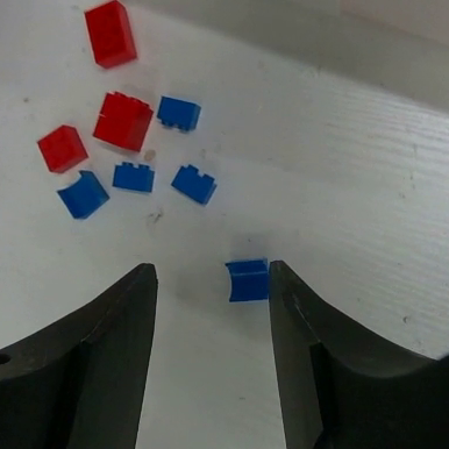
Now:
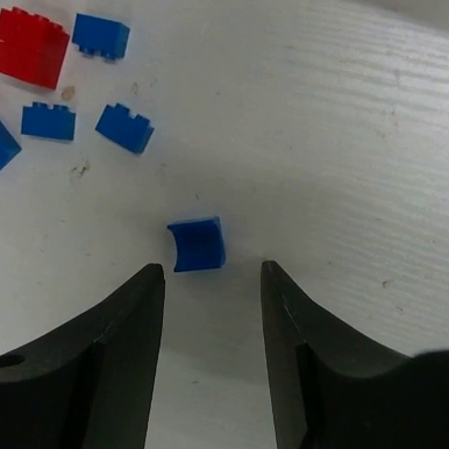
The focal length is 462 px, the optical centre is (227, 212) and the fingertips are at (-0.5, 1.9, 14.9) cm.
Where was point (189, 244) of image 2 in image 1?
[242, 279]
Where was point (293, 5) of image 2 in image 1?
[331, 92]
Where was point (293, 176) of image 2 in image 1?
[329, 226]
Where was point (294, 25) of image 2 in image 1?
[332, 107]
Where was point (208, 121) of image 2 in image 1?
[261, 180]
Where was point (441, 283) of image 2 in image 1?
out of view
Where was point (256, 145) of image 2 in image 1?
[299, 201]
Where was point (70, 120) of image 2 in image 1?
[150, 176]
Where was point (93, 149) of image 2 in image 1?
[167, 200]
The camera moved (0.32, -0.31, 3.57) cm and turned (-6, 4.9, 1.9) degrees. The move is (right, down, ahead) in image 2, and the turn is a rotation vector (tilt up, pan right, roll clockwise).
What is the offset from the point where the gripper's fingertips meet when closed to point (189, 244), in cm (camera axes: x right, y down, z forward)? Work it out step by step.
Match in image 1: (242, 279)
Lens distortion: small
Without the rotation = (242, 279) rotated by (6, -4.9, -1.9) degrees = (204, 230)
Shift in x = 204 - 189 = 15 px
Pixels from centre = 204 - 227 = -23 px
Depth = (focal length · move right - pixels from centre · move ahead) / shift = (462 · 0.32 - (-23) · 3.57) / 15 = (147.84 - (-82.11)) / 15 = 229.95 / 15 = 15.3 cm
Right of the camera = (x - centre x) · depth / focal length = (189 - 227) · 15.3 / 462 = -1.3 cm
Down from the camera = (y - centre y) · depth / focal length = (244 - 212) · 15.3 / 462 = 1.1 cm
From the fingertips = (right, down, depth) - fingertips = (-1.3, 1.1, 15.3) - (-0.5, 1.9, 14.9) = (-0.8, -0.8, 0.4) cm
Between the fingers? maybe
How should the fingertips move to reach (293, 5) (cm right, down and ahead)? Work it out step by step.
Match in image 1: (331, 92)
Lens distortion: small
Without the rotation = (331, 92) rotated by (6, -4.9, -1.9) degrees = (288, 38)
Shift in y = 38 - 5 = 33 px
Pixels from centre = 38 - 212 = -174 px
Depth = (focal length · move down - pixels from centre · move ahead) / shift = (462 · (-0.31) - (-174) · 3.57) / 33 = (-143.22 - (-621.18)) / 33 = 477.96 / 33 = 14.5 cm
Right of the camera = (x - centre x) · depth / focal length = (293 - 227) · 14.5 / 462 = 2.1 cm
Down from the camera = (y - centre y) · depth / focal length = (5 - 212) · 14.5 / 462 = -6.5 cm
From the fingertips = (right, down, depth) - fingertips = (2.1, -6.5, 14.5) - (-0.5, 1.9, 14.9) = (2.6, -8.4, -0.4) cm
Between the fingers? no
